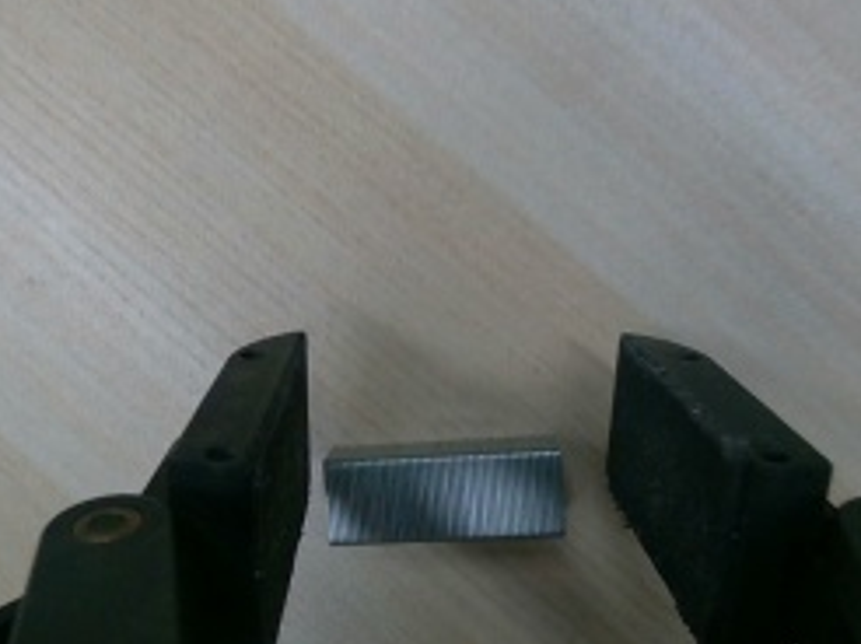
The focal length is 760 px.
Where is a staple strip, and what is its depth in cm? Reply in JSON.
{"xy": [449, 491], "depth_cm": 10.7}
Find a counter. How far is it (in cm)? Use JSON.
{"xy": [5, 243], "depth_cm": 12.2}
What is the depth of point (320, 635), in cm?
12.1
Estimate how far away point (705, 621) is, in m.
0.074
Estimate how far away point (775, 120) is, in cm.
10.8
